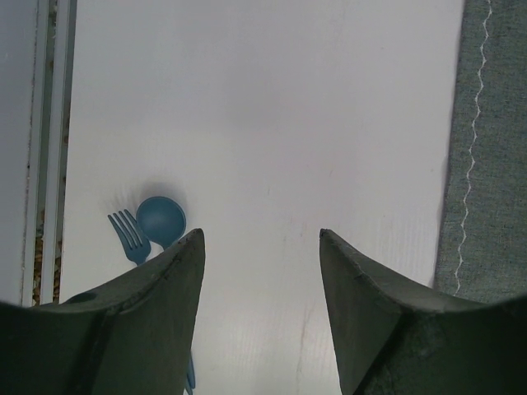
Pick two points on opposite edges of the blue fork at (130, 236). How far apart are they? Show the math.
Real span ≈ 2.1 cm
Edges: (121, 241), (142, 231)
Span in pixels = √((142 - 121)² + (241 - 231)²) = 23 px
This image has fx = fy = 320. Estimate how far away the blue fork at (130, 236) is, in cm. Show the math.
Depth = focal length × real span / span in pixels = 320 × 2.1 / 23 = 29.2 cm
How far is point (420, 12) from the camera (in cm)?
28.6
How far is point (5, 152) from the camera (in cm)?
30.9
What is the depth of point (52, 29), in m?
0.323
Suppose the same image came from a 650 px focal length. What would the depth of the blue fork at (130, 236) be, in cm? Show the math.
Depth = focal length × real span / span in pixels = 650 × 2.1 / 23 = 59.3 cm
